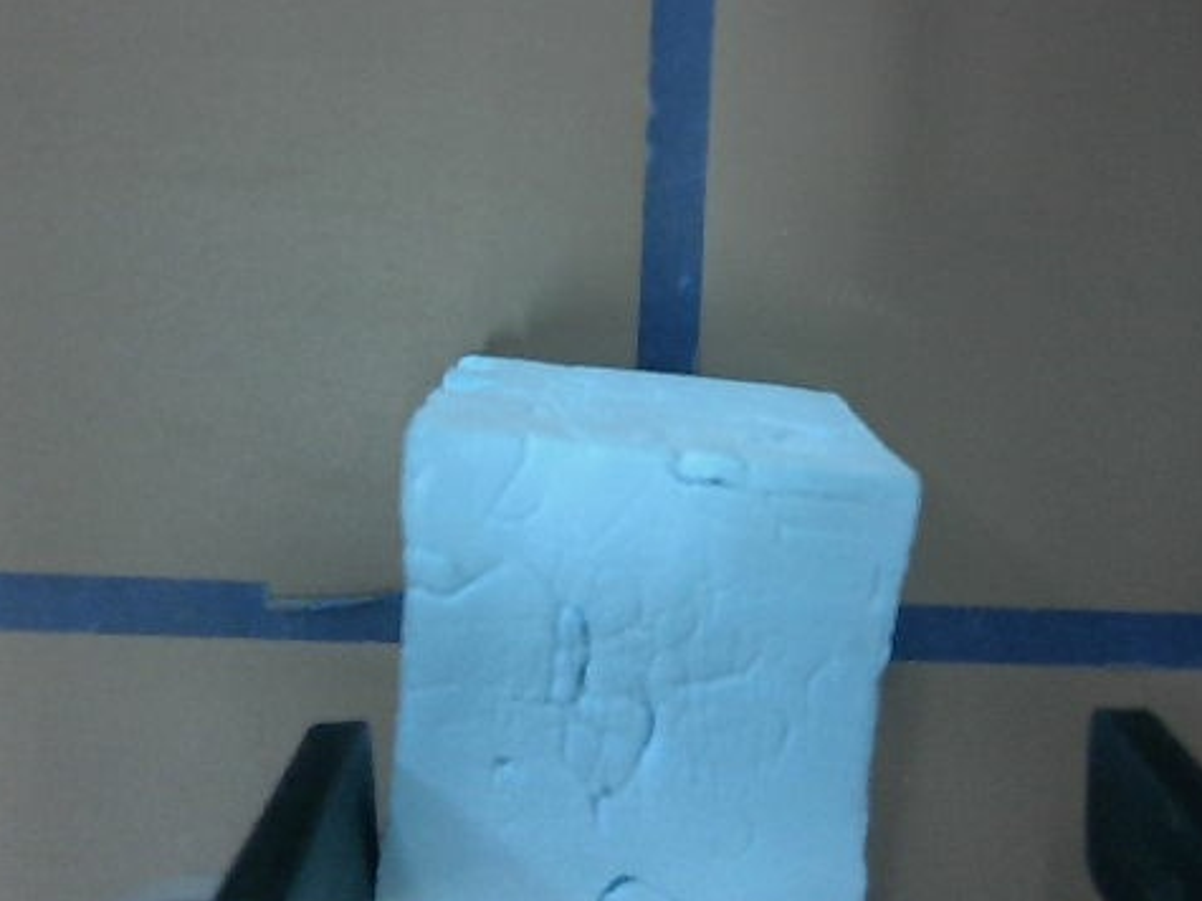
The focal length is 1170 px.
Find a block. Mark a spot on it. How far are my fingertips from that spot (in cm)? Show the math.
Where the fingertips would meet: at (722, 742), depth ~ 16.0 cm
Block: at (656, 563), depth ~ 13.3 cm
Forward = object depth - fingertip depth = 13.3 - 16.0 = -2.7 cm
Right of the fingertips ~ -1.0 cm
Down from the fingertips ~ -3.0 cm
Total distance = sqrt(forward**2 + right**2 + down**2) = sqrt((-2.7)**2 + (-1.0)**2 + (-3.0)**2) = 4.2 cm
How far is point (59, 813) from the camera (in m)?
0.197
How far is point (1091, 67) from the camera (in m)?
0.185
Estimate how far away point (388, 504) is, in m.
0.192
